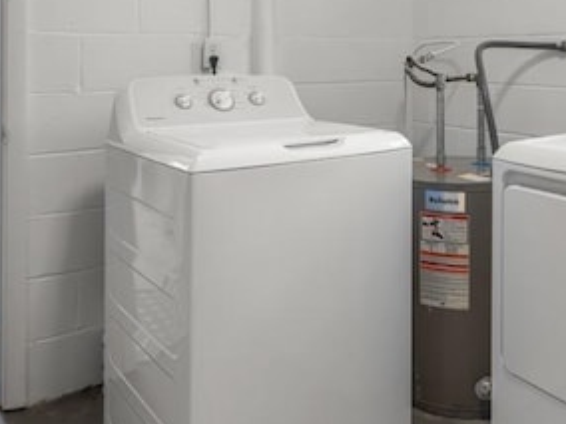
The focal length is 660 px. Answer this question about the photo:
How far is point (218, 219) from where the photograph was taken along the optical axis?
153 centimetres

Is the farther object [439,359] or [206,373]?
[439,359]

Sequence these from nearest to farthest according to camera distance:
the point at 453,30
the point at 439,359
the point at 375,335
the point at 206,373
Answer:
the point at 206,373, the point at 375,335, the point at 439,359, the point at 453,30

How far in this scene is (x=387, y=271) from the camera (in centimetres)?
188

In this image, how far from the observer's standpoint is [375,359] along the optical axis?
189cm

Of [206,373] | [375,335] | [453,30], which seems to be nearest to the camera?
[206,373]

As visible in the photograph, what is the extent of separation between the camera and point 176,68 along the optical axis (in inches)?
95.5

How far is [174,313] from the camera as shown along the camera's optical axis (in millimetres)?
1597

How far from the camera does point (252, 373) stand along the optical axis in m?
1.64

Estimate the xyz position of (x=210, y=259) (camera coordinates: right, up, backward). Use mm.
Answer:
(-170, -106, -1532)

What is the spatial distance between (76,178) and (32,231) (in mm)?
230

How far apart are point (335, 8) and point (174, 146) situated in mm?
1501

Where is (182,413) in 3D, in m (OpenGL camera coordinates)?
(-0.24, -0.46, -1.59)

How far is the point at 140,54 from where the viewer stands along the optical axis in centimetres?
233

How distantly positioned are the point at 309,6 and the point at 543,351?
5.67ft

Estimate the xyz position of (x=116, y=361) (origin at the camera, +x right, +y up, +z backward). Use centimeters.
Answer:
(-49, -43, -196)

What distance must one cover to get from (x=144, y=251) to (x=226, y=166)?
38 centimetres

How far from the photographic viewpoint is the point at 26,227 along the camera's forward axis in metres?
2.20

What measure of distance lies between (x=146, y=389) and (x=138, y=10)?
1308 mm

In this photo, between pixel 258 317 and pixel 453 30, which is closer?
pixel 258 317

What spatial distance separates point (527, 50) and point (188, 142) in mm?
1590

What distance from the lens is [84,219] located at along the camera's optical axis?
2310mm

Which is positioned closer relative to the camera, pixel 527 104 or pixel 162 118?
pixel 162 118
